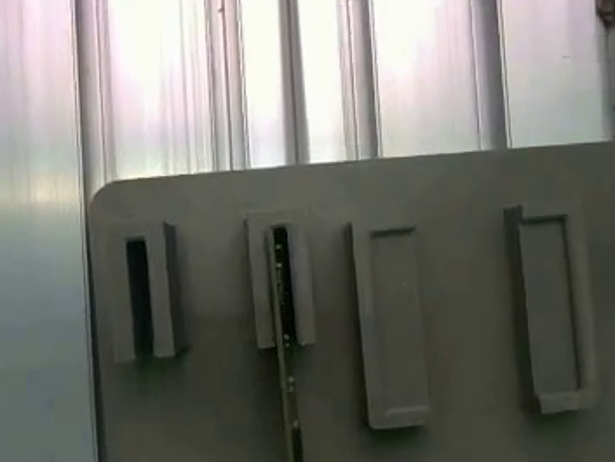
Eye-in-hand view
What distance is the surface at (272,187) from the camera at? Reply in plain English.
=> I'd estimate 198 millimetres.
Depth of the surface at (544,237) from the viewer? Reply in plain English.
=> Roughly 196 millimetres from the viewpoint.
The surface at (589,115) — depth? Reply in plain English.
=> 217 millimetres from the camera.
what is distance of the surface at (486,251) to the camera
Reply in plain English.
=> That's 201 millimetres.
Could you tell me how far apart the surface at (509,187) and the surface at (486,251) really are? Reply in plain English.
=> ~20 millimetres
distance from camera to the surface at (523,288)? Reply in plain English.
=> The camera is 196 millimetres from the surface at (523,288).
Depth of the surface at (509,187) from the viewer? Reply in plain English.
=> Roughly 203 millimetres from the viewpoint.
